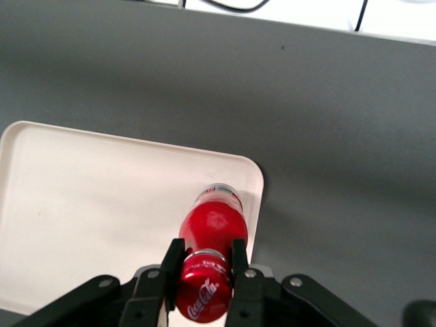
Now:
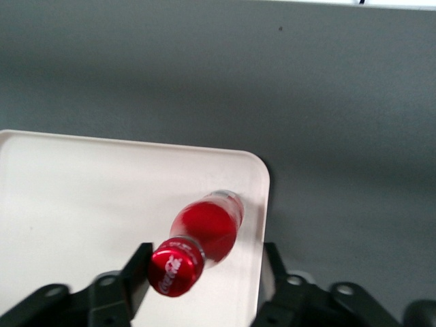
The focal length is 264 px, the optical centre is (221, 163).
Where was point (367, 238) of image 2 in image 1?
[347, 242]
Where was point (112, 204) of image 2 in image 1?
[117, 196]
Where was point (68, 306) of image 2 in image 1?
on the gripper
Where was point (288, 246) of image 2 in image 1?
[276, 245]
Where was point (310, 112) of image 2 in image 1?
[305, 125]
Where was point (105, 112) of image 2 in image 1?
[117, 111]
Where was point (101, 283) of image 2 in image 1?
on the gripper
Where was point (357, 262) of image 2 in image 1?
[338, 263]
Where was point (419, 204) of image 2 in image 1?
[395, 214]
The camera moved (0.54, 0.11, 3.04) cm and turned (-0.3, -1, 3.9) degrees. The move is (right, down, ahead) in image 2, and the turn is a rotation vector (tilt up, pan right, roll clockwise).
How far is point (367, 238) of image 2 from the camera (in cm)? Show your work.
Match in image 1: (347, 242)
Lens distortion: small
With the camera's turn undone = (347, 242) rotated by (0.3, 1, -3.9) degrees = (358, 232)
Parallax in x = 358 - 367 = -9 px, too small to triangulate
Estimated depth ≈ 29.9 cm
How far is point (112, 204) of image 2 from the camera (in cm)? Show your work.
Match in image 1: (117, 196)
Lens distortion: small
With the camera's turn undone = (117, 196) rotated by (0.3, 1, -3.9) degrees = (125, 201)
Parallax in x = 125 - 112 = 13 px
Pixels from centre = 125 - 221 = -96 px
Depth = (focal length * move right - pixels from centre * move ahead) / parallax = (264 * 0.54 - (-96) * 3.04) / 13 = (142.56 - (-291.84)) / 13 = 434.4 / 13 = 33.4 cm
